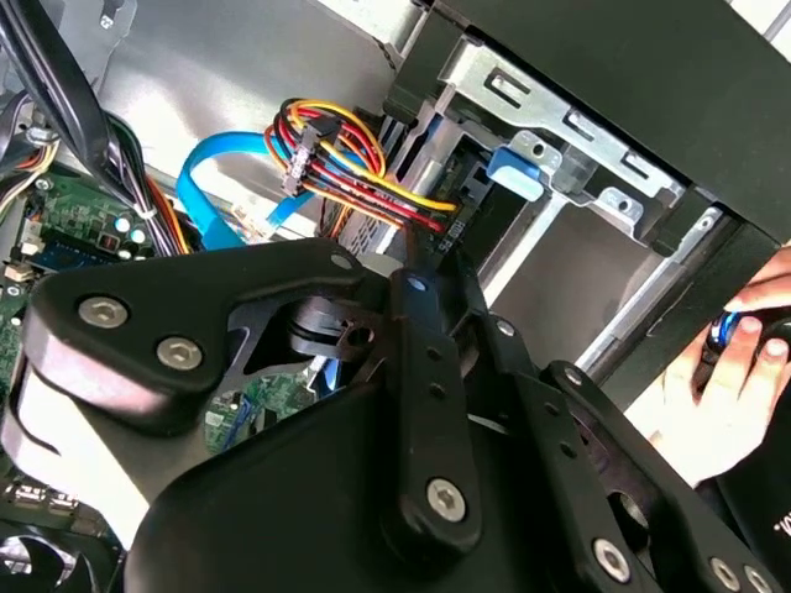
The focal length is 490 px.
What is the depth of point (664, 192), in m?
0.144
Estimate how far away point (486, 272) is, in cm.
16.6
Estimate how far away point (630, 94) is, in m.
0.121
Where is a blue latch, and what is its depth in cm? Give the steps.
Pixel: (517, 168)
Endpoints: (491, 158), (544, 190)
Size in pixels = √((544 - 491)² + (190 - 158)²) = 62 px
Actual size ≈ 1.8 cm
Depth = focal length × actual size / size in pixels = 490 × 1.8 / 62 = 14.2 cm
